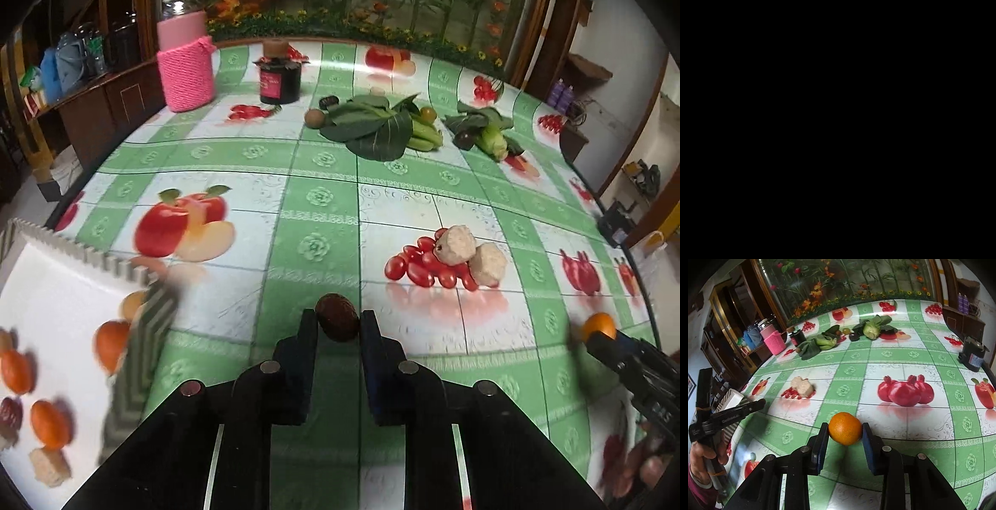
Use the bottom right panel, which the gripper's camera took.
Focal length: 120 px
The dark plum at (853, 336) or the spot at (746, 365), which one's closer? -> The dark plum at (853, 336)
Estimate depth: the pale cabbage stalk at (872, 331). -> 0.27 m
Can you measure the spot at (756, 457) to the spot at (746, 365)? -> 2.52 m
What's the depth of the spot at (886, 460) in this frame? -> 0.07 m
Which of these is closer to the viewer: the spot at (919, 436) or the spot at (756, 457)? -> The spot at (919, 436)
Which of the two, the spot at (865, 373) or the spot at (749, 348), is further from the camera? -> The spot at (749, 348)
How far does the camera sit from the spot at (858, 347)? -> 0.27 m
